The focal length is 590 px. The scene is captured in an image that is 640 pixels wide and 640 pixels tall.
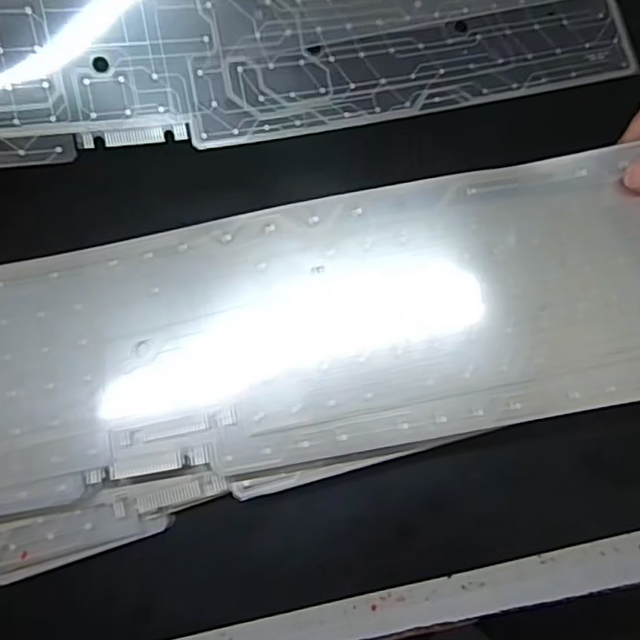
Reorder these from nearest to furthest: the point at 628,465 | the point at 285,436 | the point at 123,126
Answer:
the point at 285,436, the point at 628,465, the point at 123,126

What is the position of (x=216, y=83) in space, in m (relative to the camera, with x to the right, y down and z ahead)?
(-0.060, -0.140, 0.360)

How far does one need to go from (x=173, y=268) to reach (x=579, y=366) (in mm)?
212

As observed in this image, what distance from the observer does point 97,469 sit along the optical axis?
0.948 feet

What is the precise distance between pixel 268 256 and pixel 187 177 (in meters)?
0.096

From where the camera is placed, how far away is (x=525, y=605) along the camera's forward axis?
0.299 metres

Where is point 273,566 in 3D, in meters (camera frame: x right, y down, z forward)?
(-0.023, 0.128, 0.303)

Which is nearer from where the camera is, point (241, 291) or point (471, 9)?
point (241, 291)

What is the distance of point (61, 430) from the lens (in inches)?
11.54

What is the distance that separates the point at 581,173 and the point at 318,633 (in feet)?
0.912

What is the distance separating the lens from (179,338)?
0.303 meters

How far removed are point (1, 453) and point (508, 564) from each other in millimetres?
261

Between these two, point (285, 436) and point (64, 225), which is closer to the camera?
point (285, 436)

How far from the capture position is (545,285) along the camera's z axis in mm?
298

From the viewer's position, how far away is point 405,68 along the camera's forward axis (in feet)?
1.212

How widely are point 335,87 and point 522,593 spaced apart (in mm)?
308

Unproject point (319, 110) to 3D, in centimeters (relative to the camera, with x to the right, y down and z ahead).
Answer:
(0.1, -12.7, 36.5)

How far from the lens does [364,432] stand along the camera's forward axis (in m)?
0.284

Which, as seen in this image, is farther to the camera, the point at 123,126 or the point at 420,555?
the point at 123,126

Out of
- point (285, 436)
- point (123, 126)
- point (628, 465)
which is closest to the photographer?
point (285, 436)

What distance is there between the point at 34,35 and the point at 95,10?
3.6 centimetres

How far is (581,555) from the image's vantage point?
0.303 metres

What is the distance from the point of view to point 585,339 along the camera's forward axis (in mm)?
291
